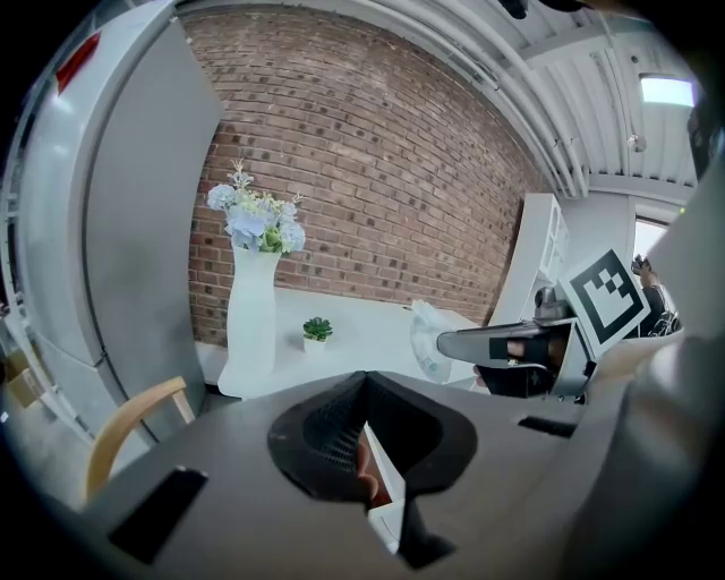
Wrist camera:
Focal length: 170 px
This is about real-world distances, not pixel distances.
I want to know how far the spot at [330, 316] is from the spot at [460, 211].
Approximately 40.9 inches.

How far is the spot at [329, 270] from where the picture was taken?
Approximately 33.0 inches.

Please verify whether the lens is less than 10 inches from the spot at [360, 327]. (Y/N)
N.

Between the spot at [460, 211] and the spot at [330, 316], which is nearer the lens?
The spot at [330, 316].

